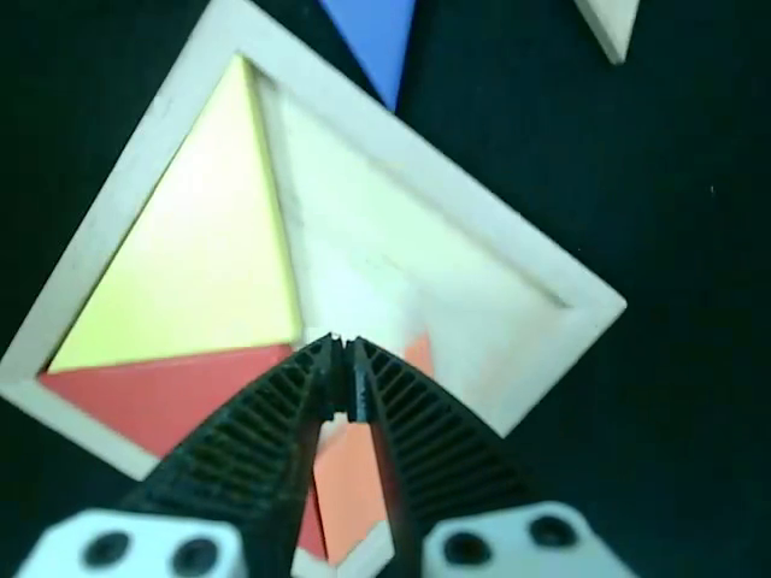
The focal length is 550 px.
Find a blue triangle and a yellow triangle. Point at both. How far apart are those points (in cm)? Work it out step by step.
Blue triangle: at (374, 27), depth ≈ 12.1 cm
Yellow triangle: at (199, 282), depth ≈ 14.0 cm
Offset across the image ≈ 7.2 cm
Depth offset = 14.0 - 12.1 = 1.9 cm
Straight-line distance = √(offset across the image² + depth offset²) = √(7.2² + 1.9²) = 7.4 cm
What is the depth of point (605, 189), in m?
0.14
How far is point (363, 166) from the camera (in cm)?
13.5
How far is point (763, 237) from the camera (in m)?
0.14
